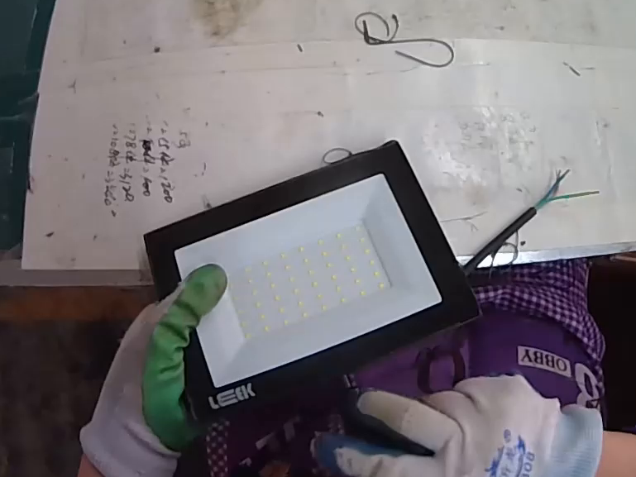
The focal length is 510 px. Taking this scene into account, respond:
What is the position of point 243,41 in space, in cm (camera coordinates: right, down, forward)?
(-6.0, -15.1, 37.3)

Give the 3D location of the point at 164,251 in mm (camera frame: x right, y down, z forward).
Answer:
(-100, 9, 322)

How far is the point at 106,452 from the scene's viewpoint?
263 mm

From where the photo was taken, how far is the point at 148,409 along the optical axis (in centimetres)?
27.6

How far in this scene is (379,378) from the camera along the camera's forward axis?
0.449 metres

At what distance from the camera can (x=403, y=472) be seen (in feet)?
0.753

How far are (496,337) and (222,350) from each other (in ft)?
0.861

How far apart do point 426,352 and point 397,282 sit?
16.4 cm

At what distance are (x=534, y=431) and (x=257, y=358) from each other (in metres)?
0.166

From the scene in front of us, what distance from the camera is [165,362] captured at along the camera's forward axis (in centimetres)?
27.7

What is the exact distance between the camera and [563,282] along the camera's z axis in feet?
1.564

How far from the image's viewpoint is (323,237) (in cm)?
33.5

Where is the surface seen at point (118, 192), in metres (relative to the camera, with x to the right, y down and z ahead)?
(-0.148, -0.032, 0.355)

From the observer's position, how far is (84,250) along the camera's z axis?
0.346 metres

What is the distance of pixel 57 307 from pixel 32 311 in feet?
0.259

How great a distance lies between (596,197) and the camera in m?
0.347
